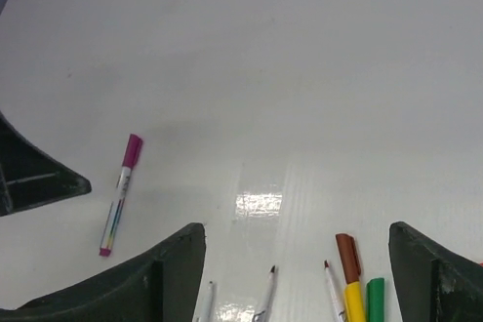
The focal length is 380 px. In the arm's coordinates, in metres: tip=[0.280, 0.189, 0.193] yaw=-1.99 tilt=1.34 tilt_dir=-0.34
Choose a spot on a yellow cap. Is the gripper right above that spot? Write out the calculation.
Yellow cap: pixel (355, 309)
Spot straight below the gripper: (371, 298)
Error right in the picture ≈ -0.013 m
Error up in the picture ≈ -0.008 m
Picture right, in the arm's axes = (cos(yaw), sin(yaw)) = (cos(-1.99), sin(-1.99)) = (-0.407, -0.913)
Picture up, in the arm's axes = (-sin(yaw), cos(yaw)) = (0.913, -0.407)
Move = error right × picture right + error up × picture up = -0.013 × (-0.407, -0.913) + (-0.008) × (0.913, -0.407) = (-0.002, 0.015) m
Goal = tip + move = (0.280, 0.189) + (-0.002, 0.015) = (0.278, 0.204) m
Length of the move = √((-0.002)² + 0.015²) = 0.015 m
Lined up (within 0.02 m)? 0.015 < 0.02, so yes
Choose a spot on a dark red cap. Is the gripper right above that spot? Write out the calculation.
Dark red cap: pixel (347, 257)
Spot straight below the gripper: (371, 298)
Error right in the picture ≈ -0.016 m
Error up in the picture ≈ 0.033 m
Picture right, in the arm's axes = (cos(yaw), sin(yaw)) = (cos(-1.99), sin(-1.99)) = (-0.407, -0.913)
Picture up, in the arm's axes = (-sin(yaw), cos(yaw)) = (0.913, -0.407)
Move = error right × picture right + error up × picture up = -0.016 × (-0.407, -0.913) + 0.033 × (0.913, -0.407) = (0.037, 0.001) m
Goal = tip + move = (0.280, 0.189) + (0.037, 0.001) = (0.317, 0.190) m
Length of the move = √(0.037² + 0.001²) = 0.037 m
Lined up (within 0.02 m)? 0.037 ≥ 0.02, so no
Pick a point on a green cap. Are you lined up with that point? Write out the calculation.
Green cap: pixel (375, 304)
Spot straight below the gripper: (371, 298)
Error right in the picture ≈ 0.002 m
Error up in the picture ≈ -0.005 m
Picture right, in the arm's axes = (cos(yaw), sin(yaw)) = (cos(-1.99), sin(-1.99)) = (-0.407, -0.913)
Picture up, in the arm's axes = (-sin(yaw), cos(yaw)) = (0.913, -0.407)
Move = error right × picture right + error up × picture up = 0.002 × (-0.407, -0.913) + (-0.005) × (0.913, -0.407) = (-0.005, 0.000) m
Goal = tip + move = (0.280, 0.189) + (-0.005, 0.000) = (0.275, 0.189) m
Length of the move = √((-0.005)² + 0.000²) = 0.005 m
Lined up (within 0.02 m)? 0.005 < 0.02, so yes
